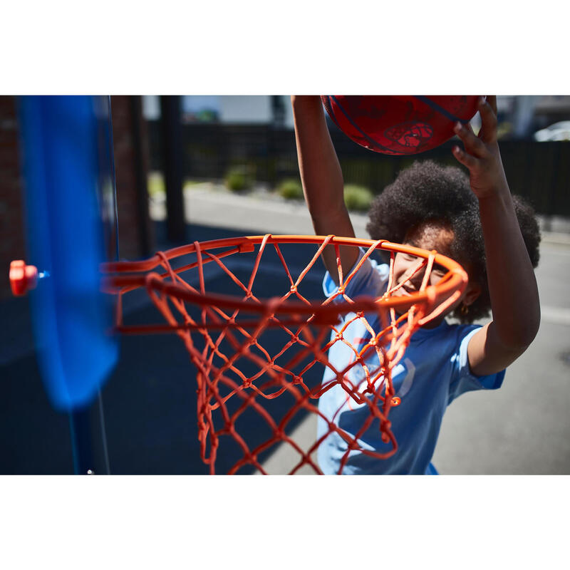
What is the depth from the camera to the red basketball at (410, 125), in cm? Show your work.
Edges: (325, 111), (477, 111)
Physical size across the view ≈ 33.2 cm
Size in the image = 477 - 325 = 152 px
Focal length ≈ 510 px
Distance = focal length · physical size / size in the image = 510 · 33.2 / 152 = 111.4 cm
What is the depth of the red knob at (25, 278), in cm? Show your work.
Edges: (21, 260), (21, 296)
Physical size across the view ≈ 6.6 cm
Size in the image = 296 - 260 = 36 px
Distance = focal length · physical size / size in the image = 510 · 6.6 / 36 = 93.5 cm
